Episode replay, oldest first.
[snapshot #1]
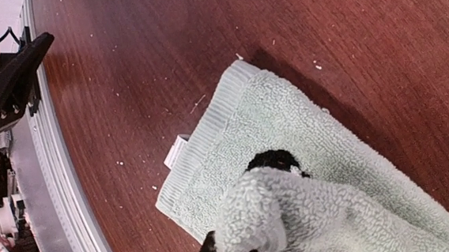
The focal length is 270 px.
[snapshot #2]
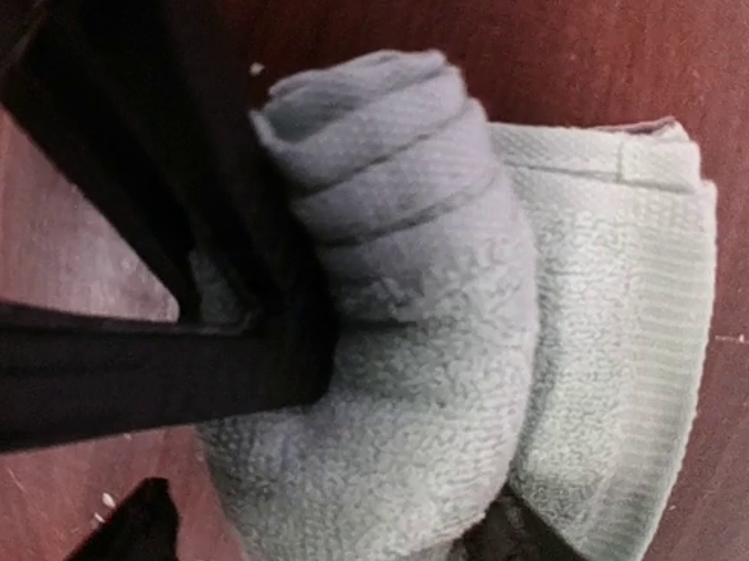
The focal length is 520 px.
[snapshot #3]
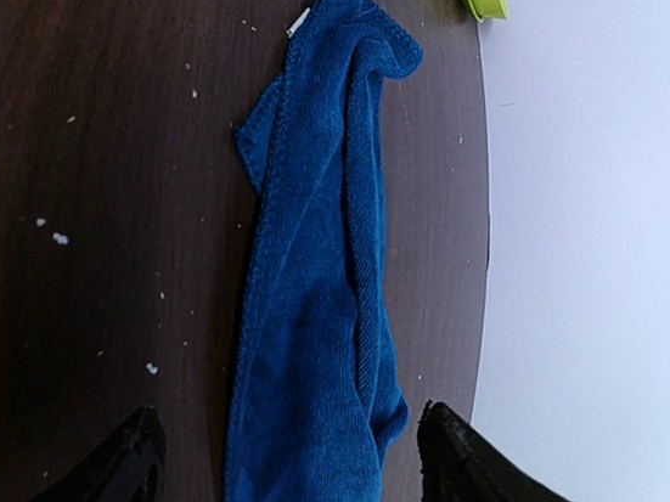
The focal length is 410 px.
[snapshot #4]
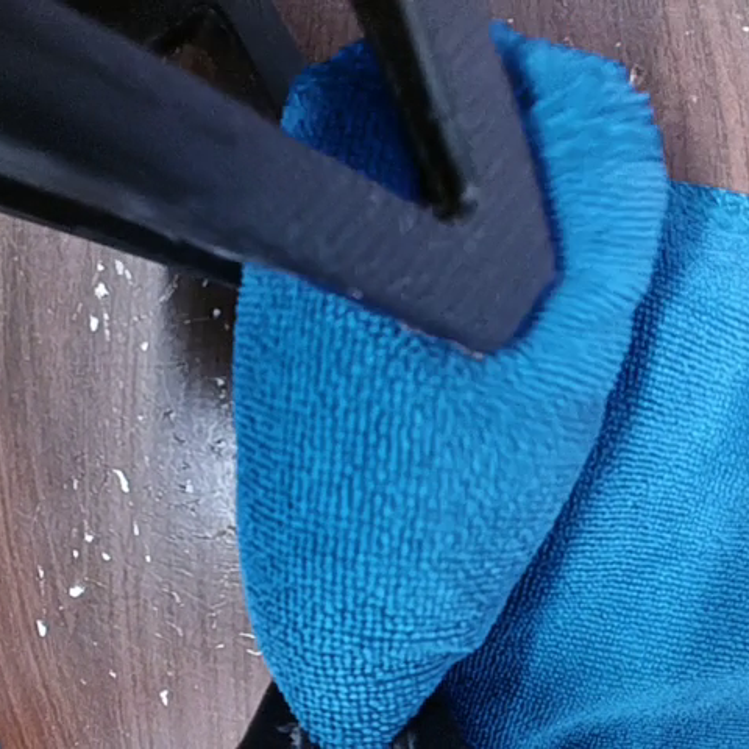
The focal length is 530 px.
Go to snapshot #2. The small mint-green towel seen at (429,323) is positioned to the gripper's right.
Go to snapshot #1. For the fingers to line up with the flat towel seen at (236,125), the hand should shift 0.2 inches to the right.
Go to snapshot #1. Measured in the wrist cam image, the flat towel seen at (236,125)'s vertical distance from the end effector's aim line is 0.6 inches up.
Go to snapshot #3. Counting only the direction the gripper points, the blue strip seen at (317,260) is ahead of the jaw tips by 3.5 inches.
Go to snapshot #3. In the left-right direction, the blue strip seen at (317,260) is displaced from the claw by 0.4 inches to the right.
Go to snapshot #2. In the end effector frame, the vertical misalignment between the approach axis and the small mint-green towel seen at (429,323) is 2.1 inches up.
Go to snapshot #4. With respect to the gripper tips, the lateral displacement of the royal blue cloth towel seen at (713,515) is 2.5 inches to the right.
